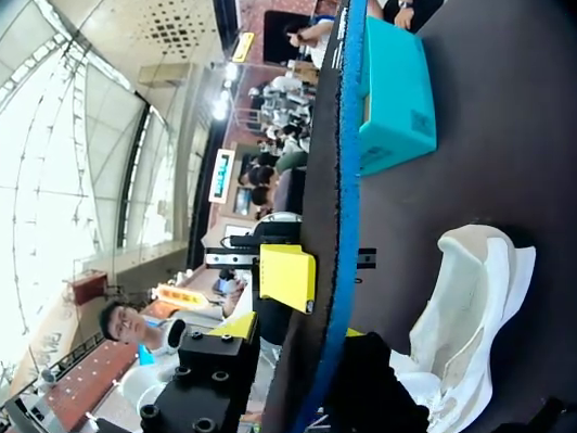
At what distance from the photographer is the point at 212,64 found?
5368mm

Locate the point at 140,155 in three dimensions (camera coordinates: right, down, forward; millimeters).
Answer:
(-4144, -1777, 5303)

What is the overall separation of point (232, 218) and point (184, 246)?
2.068 meters

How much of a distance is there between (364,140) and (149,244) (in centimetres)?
725.9

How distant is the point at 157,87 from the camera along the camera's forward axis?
493.2cm

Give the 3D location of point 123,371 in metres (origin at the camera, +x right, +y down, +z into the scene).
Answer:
(-2.364, 2.163, 2.026)

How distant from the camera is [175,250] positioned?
22.656ft

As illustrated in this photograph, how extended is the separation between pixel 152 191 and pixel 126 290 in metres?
3.016

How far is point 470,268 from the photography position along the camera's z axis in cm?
15.8

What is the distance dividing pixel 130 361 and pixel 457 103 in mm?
4108

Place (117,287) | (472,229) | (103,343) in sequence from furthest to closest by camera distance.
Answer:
1. (117,287)
2. (103,343)
3. (472,229)

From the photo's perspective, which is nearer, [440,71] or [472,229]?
[472,229]

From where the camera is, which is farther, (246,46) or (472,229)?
(246,46)

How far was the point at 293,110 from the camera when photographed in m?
4.512

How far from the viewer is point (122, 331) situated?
2.305 ft

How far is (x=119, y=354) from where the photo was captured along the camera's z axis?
234.6 cm

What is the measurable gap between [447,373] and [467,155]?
0.295m

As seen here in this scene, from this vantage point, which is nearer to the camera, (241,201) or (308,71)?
(308,71)

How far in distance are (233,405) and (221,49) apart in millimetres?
7258

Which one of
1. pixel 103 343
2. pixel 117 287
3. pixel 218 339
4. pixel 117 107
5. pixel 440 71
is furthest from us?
pixel 117 287

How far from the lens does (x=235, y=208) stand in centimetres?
718.3

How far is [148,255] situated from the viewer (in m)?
5.922

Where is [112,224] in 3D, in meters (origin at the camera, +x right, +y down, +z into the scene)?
(-4.681, 0.124, 4.756)
